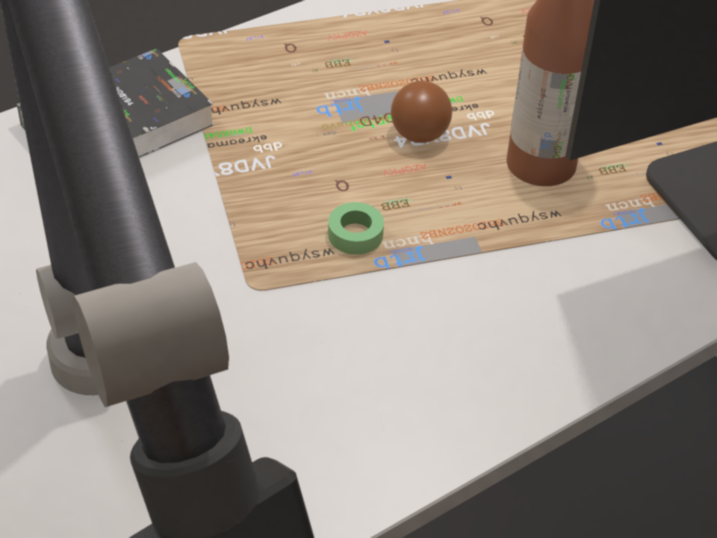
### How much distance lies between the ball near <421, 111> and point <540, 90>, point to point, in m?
0.14 m

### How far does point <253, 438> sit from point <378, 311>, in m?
0.19 m

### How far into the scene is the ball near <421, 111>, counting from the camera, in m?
1.45 m

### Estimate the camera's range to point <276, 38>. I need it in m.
1.62 m

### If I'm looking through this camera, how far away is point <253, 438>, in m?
1.22 m

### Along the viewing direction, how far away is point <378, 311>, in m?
1.32 m

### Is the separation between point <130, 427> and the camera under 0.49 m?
No

